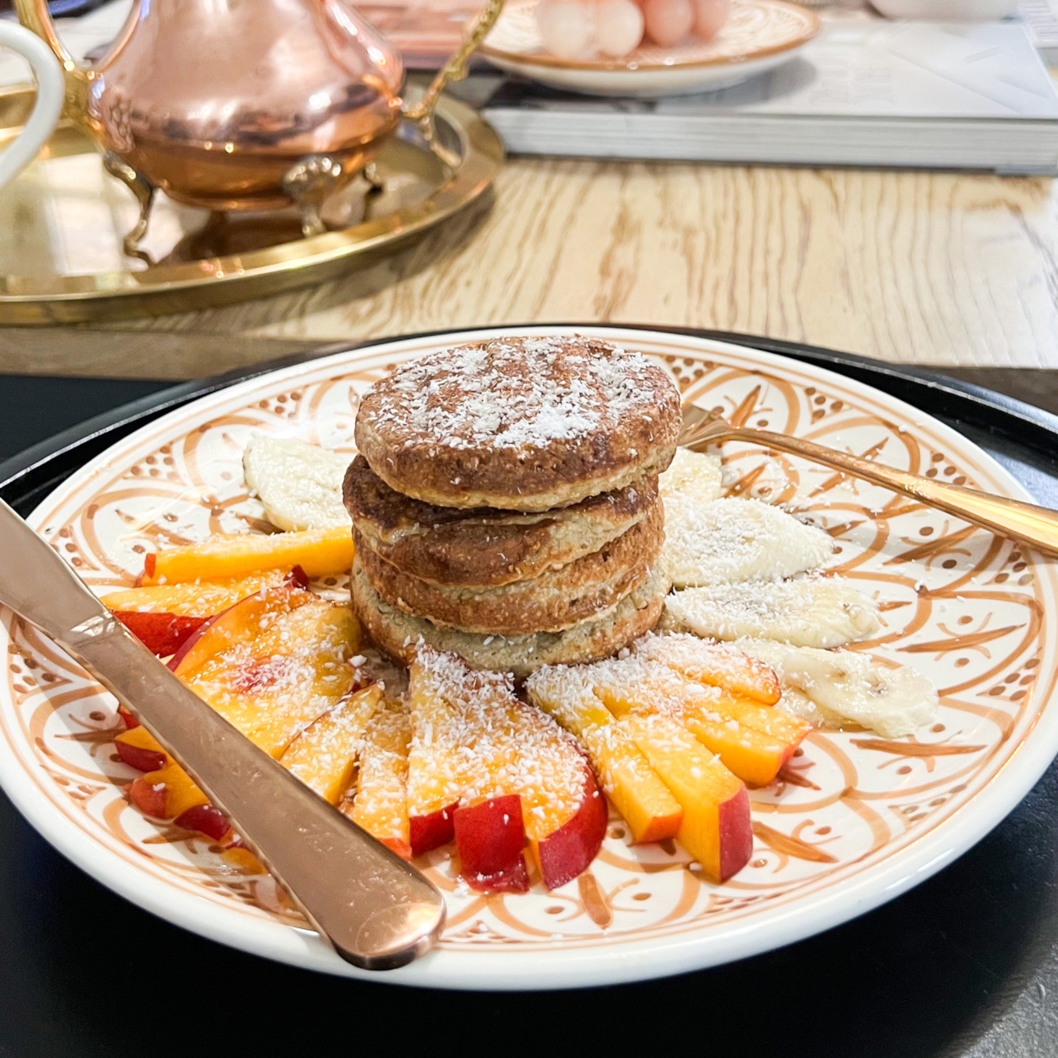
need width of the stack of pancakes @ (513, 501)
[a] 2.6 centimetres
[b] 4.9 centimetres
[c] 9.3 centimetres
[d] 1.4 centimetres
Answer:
c
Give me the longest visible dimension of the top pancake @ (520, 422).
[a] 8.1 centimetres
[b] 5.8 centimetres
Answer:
a
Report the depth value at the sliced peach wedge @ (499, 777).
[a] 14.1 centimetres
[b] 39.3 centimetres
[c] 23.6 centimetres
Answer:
b
